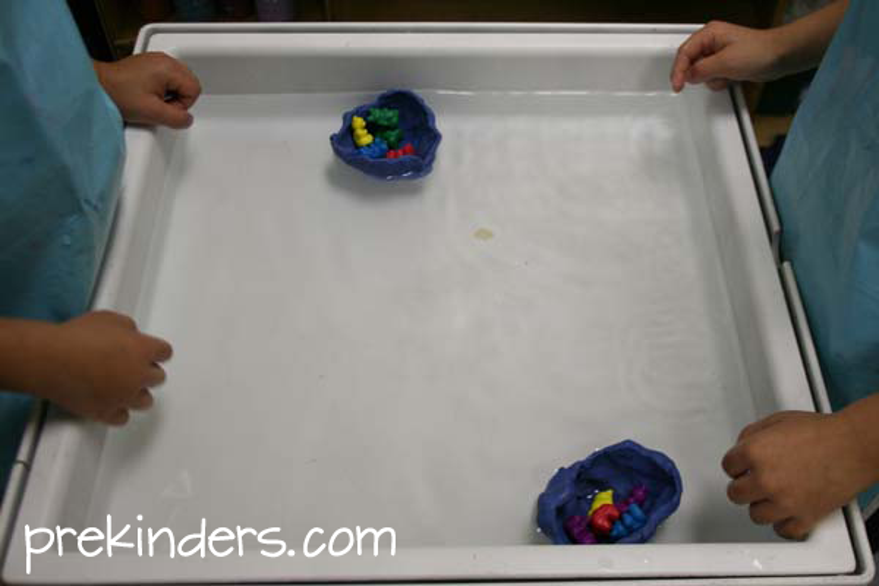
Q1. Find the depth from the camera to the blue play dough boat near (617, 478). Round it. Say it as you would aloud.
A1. eighty-one centimetres

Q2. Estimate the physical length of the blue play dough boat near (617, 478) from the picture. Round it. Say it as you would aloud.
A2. nine centimetres

